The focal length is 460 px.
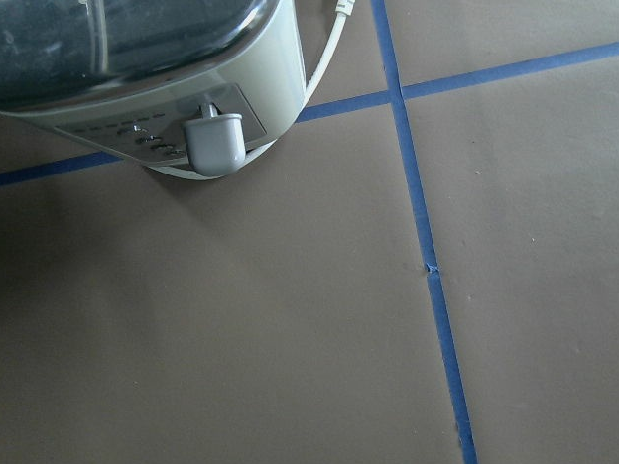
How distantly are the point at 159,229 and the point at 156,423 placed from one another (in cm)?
14.8

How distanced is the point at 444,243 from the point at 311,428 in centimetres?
17.0

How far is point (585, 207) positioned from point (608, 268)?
47 millimetres

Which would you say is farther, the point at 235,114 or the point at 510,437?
the point at 510,437

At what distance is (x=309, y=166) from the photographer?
0.347 m

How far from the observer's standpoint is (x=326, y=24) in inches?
13.65

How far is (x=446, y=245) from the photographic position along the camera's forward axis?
342 mm

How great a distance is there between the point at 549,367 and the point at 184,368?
27.1 cm

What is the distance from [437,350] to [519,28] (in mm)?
246

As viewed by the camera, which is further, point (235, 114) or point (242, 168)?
point (242, 168)

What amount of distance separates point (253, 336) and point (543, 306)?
21.5cm

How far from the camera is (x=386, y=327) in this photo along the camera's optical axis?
343 mm

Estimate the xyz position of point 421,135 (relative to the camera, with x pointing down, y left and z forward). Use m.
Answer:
(-0.072, -0.083, 0.344)

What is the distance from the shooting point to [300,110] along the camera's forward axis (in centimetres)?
32.8

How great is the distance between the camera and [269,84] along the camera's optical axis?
0.226m

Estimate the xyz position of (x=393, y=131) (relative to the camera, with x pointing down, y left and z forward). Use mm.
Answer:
(-75, -62, 345)

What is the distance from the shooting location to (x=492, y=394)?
0.339 meters

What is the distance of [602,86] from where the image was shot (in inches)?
13.33

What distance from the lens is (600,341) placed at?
336mm

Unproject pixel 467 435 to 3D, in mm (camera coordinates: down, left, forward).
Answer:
(150, -116, 339)
